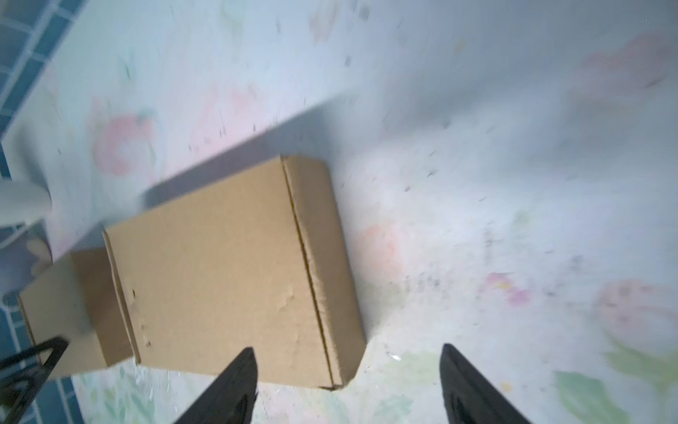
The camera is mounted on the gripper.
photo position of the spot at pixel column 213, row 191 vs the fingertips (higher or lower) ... higher
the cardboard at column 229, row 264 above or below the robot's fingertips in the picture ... above
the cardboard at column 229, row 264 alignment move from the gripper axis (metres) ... 0.095 left, 0.034 down
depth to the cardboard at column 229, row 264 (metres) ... 0.202
